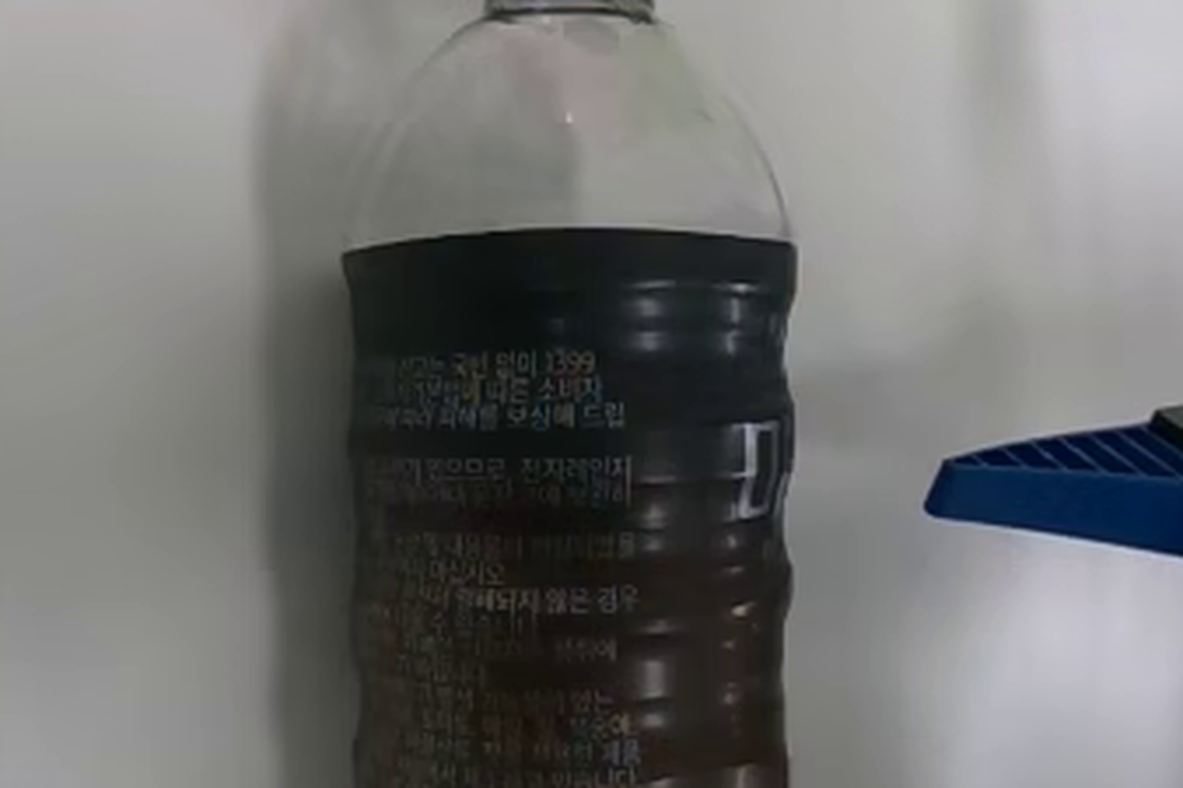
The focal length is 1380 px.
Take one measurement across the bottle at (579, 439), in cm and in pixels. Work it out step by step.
Physical span: about 6.4 cm
Opposite edges: (351, 439), (789, 439)
Span in pixels = 789 - 351 = 438 px
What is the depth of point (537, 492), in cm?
18.4
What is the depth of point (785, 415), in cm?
20.4
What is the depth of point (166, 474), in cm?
20.3
